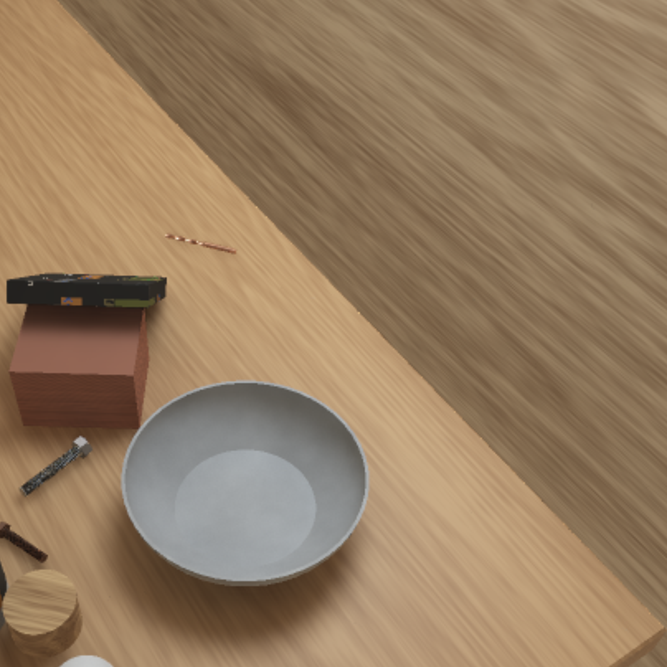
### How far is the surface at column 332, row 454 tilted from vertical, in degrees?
41

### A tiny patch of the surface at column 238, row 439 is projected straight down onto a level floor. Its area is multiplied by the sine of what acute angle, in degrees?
53

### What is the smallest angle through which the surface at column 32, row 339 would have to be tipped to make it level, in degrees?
0

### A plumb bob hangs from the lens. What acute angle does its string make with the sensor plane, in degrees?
45

